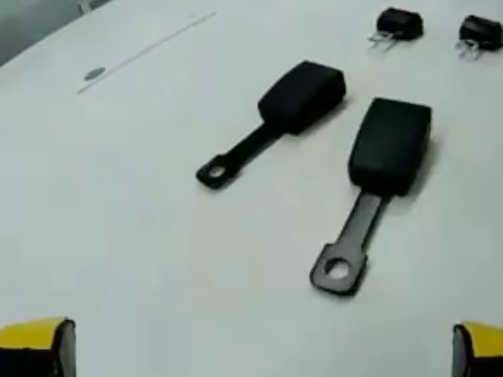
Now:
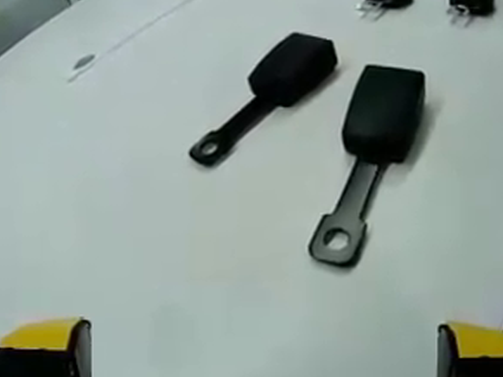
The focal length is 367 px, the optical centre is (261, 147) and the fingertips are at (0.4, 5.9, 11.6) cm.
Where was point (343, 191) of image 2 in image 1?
[346, 221]
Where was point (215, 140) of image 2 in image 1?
[222, 164]
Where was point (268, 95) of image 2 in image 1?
[277, 122]
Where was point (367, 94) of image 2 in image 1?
[374, 127]
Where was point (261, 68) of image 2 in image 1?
[271, 94]
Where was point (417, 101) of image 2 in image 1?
[423, 135]
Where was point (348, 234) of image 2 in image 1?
[349, 264]
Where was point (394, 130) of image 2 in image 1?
[399, 164]
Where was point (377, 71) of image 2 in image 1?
[385, 105]
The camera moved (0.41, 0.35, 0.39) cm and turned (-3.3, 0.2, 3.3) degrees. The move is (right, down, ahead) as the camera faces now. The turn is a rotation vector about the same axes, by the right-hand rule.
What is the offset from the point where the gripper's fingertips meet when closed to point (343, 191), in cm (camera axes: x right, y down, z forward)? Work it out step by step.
Match in image 1: (346, 221)
Lens distortion: small
Corrected for the turn = (346, 221) rotated by (3.3, -0.2, -3.3) degrees = (347, 194)
Disparity in x = 347 - 343 = 4 px, too small to triangulate
Estimated depth ~ 22.4 cm
Right of the camera = (x - centre x) * depth / focal length = (343 - 261) * 22.4 / 367 = 5.0 cm
Down from the camera = (y - centre y) * depth / focal length = (191 - 147) * 22.4 / 367 = 2.7 cm
Offset = (right, down, depth) - fingertips = (5.0, 2.7, 22.4) - (0.4, 5.9, 11.6) = (4.6, -3.2, 10.8) cm
Would the fingertips close on that exact spot? no
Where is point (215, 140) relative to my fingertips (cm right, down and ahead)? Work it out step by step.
Match in image 1: (222, 164)
Lens distortion: small
Corrected for the turn = (222, 164) rotated by (3.3, -0.2, -3.3) degrees = (221, 145)
Disparity in x = 221 - 215 = 6 px, too small to triangulate
Estimated depth ~ 28.4 cm
Right of the camera = (x - centre x) * depth / focal length = (215 - 261) * 28.4 / 367 = -3.6 cm
Down from the camera = (y - centre y) * depth / focal length = (140 - 147) * 28.4 / 367 = -0.5 cm
Offset = (right, down, depth) - fingertips = (-3.6, -0.5, 28.4) - (0.4, 5.9, 11.6) = (-4.0, -6.4, 16.8) cm
Would the fingertips close on that exact spot? no
